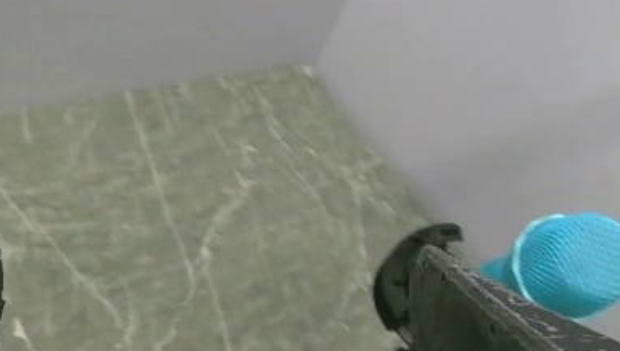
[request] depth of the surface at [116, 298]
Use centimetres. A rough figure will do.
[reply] 71 centimetres from the camera.
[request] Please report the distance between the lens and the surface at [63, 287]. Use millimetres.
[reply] 691 millimetres or so.
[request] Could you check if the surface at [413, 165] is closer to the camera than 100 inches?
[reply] Yes.
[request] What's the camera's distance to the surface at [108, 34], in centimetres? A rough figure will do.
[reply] Maybe 83 centimetres.
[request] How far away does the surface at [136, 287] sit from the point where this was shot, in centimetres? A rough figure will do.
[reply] Roughly 73 centimetres from the viewpoint.
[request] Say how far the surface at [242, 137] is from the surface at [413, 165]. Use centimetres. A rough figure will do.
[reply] 28 centimetres
